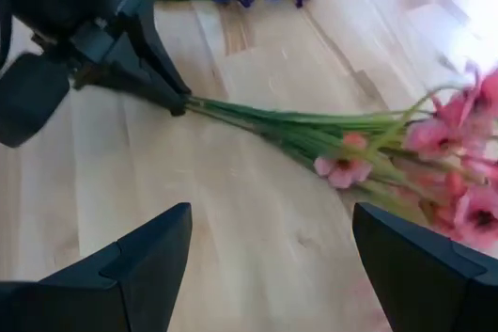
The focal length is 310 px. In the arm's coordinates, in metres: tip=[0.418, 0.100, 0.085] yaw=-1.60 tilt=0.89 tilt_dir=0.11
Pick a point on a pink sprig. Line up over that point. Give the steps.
Pink sprig: at (394, 154)
Going straight down, the gripper lands at: (292, 267)
Offset right in the image ≈ 0.069 m
Offset up in the image ≈ 0.065 m
Image right, in the arm's axes = (cos(yaw), sin(yaw)) = (cos(-1.60), sin(-1.60)) = (-0.029, -1.000)
Image up, in the arm's axes = (-sin(yaw), cos(yaw)) = (1.000, -0.029)
Move = offset right · image right + offset up · image up = 0.069 · (-0.029, -1.000) + 0.065 · (1.000, -0.029) = (0.063, -0.071) m
Goal = tip + move = (0.418, 0.100) + (0.063, -0.071) = (0.481, 0.029) m
Distance to move = √(0.063² + (-0.071)²) = 0.095 m
Already lined up (within 0.02 m)? 0.095 ≥ 0.02, so no
